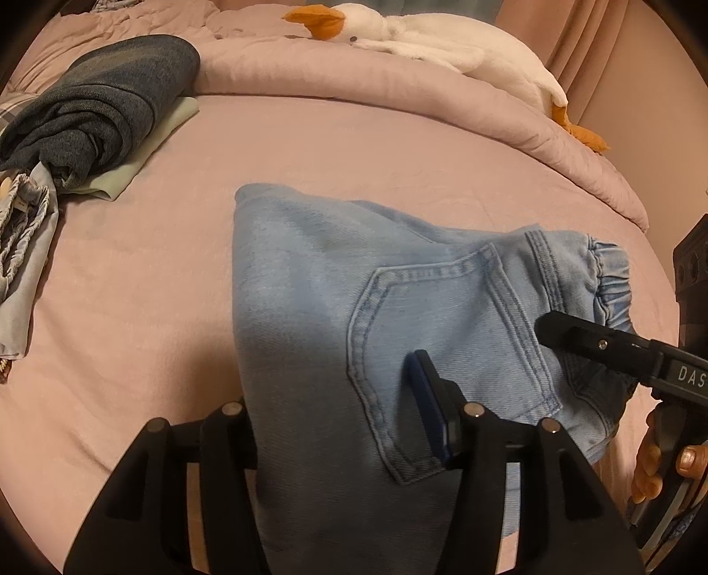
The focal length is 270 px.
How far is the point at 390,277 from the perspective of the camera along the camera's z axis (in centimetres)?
12.6

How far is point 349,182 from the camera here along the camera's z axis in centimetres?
17.5

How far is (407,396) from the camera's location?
105 mm

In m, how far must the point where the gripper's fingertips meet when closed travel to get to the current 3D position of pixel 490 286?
0.083

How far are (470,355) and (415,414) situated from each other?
0.039m

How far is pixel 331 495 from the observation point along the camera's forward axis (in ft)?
0.251

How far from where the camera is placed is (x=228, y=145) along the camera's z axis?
174 mm

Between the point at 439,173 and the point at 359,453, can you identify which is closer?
the point at 359,453

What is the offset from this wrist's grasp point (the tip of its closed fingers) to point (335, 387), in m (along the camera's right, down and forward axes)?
(-0.006, 0.000, -0.035)

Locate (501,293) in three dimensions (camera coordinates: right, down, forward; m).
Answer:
(0.079, 0.000, 0.131)

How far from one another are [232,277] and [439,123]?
30.6cm

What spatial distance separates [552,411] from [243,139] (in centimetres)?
27.8

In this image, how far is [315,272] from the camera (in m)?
0.119

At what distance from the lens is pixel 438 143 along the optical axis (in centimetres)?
24.6

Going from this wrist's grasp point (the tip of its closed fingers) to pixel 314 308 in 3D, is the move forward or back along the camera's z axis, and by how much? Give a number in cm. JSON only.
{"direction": "back", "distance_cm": 2.3}

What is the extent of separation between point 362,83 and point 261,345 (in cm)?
29.7

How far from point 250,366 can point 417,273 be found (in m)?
0.087

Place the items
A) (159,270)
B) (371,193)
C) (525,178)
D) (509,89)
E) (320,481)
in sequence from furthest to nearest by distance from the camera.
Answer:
1. (509,89)
2. (525,178)
3. (371,193)
4. (159,270)
5. (320,481)

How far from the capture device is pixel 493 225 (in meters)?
0.191

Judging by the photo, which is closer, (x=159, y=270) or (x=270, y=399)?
(x=270, y=399)

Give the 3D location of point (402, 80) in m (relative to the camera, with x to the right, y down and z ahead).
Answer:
(0.059, -0.248, 0.245)

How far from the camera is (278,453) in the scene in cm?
7.6

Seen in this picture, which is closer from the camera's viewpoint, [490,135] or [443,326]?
[443,326]

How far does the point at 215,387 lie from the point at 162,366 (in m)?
0.026

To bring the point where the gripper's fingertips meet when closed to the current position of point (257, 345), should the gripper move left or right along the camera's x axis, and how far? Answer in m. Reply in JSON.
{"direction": "left", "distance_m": 0.034}

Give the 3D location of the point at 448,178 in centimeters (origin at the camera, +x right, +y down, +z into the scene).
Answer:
(8.2, -9.8, 21.0)

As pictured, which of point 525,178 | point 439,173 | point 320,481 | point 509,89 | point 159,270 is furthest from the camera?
point 509,89
